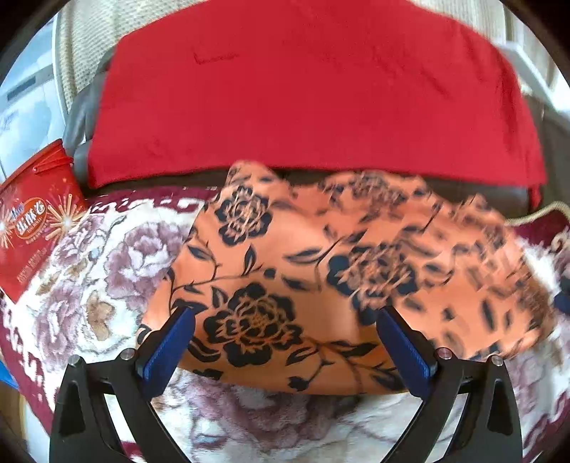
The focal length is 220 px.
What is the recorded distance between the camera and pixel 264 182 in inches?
9.37

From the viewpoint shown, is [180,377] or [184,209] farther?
[184,209]

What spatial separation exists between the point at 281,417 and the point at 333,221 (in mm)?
168

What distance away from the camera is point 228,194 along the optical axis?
0.784 ft

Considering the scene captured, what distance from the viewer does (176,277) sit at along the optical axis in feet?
0.558

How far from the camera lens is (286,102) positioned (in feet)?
1.010

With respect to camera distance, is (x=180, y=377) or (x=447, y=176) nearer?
(x=180, y=377)

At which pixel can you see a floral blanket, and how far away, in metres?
(107,271), 0.191 metres

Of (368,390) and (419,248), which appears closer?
(368,390)

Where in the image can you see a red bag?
(32, 228)

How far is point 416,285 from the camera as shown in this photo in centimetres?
13.6

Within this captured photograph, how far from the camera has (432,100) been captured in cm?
26.8

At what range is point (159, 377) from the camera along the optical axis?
2.46 inches

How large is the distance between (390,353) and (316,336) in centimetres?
5.6

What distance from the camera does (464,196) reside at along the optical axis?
0.296m

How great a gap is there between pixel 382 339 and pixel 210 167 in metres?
0.348

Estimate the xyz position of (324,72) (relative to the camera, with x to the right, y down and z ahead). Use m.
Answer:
(0.068, -0.297, 0.288)

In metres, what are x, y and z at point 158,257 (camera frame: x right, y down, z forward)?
(-0.143, 0.016, 0.216)

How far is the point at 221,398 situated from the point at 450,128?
505mm

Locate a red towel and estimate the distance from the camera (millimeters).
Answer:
(303,100), 304 millimeters
